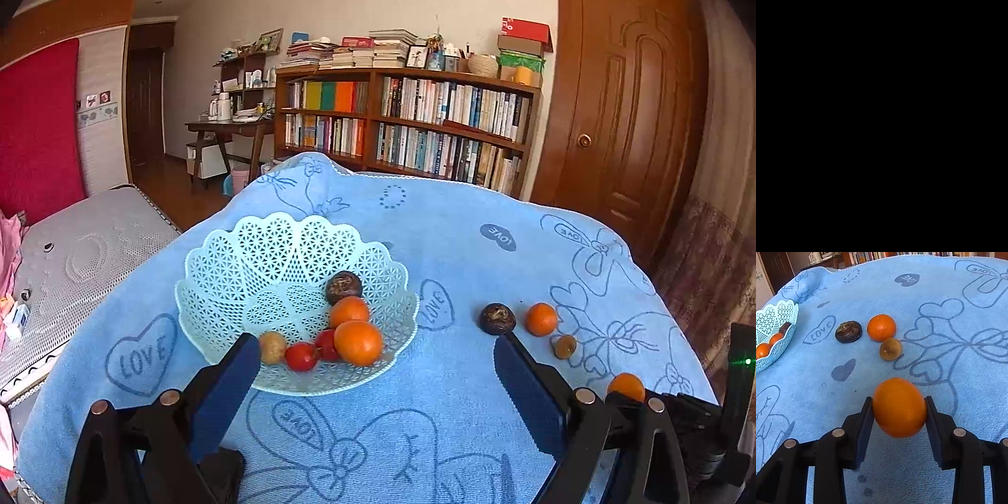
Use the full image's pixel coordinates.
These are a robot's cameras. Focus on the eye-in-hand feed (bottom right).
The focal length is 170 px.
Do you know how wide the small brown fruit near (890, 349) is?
Around 0.029m, I'd say.

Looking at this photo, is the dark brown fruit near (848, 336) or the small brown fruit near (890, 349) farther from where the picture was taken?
The farther one is the dark brown fruit.

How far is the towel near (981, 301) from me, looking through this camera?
The camera is 0.249m from the towel near (981, 301).

